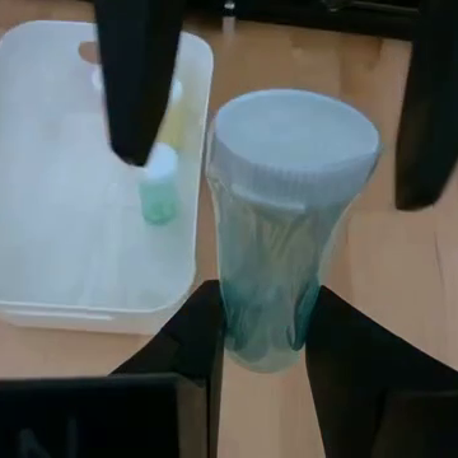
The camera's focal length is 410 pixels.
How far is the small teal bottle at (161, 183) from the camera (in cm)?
25.9
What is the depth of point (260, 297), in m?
0.083
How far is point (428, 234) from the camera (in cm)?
32.3
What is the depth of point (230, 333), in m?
0.074
